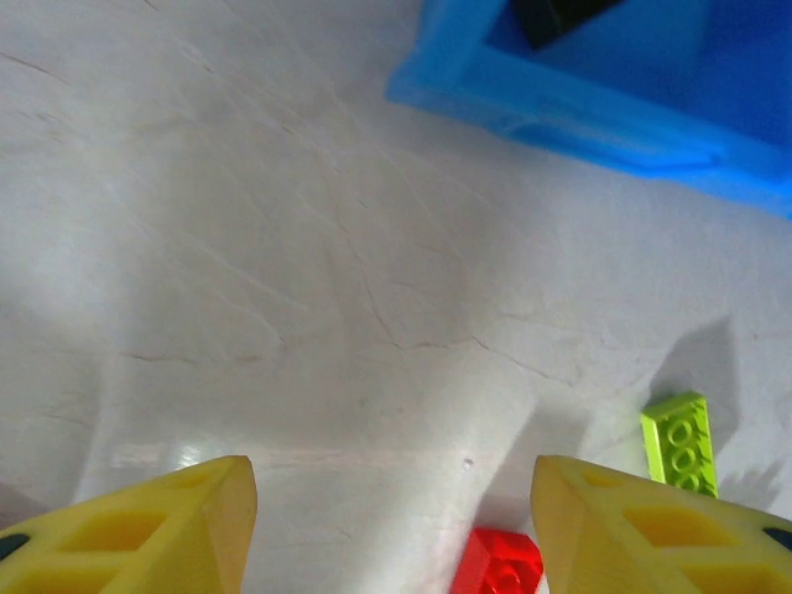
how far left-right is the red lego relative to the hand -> right: 5.0 centimetres
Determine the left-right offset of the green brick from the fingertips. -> right: 14.2 centimetres
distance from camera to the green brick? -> 24.1 centimetres
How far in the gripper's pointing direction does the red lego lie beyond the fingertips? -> 7.4 centimetres
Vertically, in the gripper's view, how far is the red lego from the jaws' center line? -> down: 12.9 centimetres
